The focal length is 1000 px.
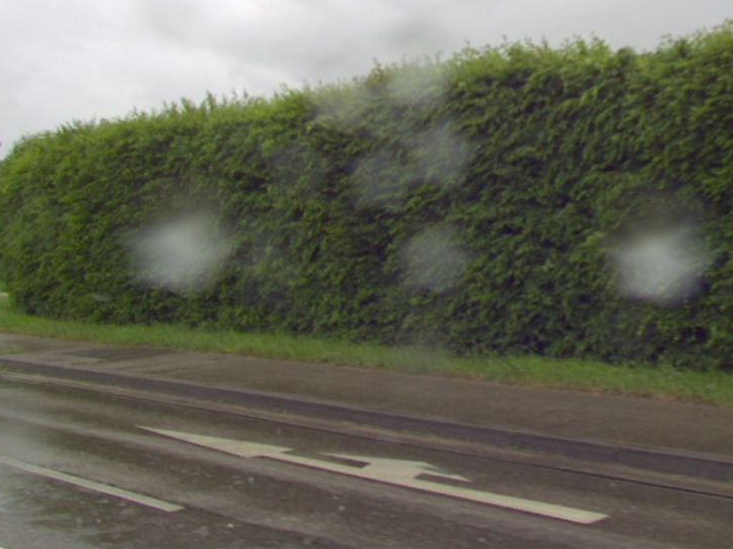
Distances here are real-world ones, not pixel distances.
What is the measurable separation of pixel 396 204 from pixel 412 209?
0.80 ft

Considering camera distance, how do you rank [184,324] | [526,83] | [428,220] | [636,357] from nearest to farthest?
[636,357]
[526,83]
[428,220]
[184,324]

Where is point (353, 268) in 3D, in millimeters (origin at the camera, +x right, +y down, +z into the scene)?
(-158, -86, 14500)

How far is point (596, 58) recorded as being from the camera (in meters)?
11.6

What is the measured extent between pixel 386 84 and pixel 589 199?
3.80 m

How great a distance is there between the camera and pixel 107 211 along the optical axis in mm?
19240

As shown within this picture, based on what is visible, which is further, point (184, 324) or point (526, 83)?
point (184, 324)

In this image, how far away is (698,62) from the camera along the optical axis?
34.5 ft

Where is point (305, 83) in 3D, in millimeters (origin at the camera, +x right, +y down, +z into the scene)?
(-946, -2966, 16025)

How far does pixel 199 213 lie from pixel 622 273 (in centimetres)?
818

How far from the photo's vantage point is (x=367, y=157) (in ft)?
45.4

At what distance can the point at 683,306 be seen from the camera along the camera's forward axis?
10.9m

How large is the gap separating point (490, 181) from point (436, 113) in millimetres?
1244

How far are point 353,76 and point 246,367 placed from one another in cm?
434

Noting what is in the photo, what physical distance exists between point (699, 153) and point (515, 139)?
2356 mm

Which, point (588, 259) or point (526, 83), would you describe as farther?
point (526, 83)

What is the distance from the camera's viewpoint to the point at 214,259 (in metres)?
16.5

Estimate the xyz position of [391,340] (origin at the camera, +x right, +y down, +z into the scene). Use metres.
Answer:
(0.36, 0.89, 13.98)

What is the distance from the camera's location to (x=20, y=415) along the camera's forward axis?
2217cm

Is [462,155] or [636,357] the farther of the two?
[462,155]

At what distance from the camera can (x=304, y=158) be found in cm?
1475

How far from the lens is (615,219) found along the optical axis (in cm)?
1122

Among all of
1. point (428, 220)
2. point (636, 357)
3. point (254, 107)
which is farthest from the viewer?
point (254, 107)
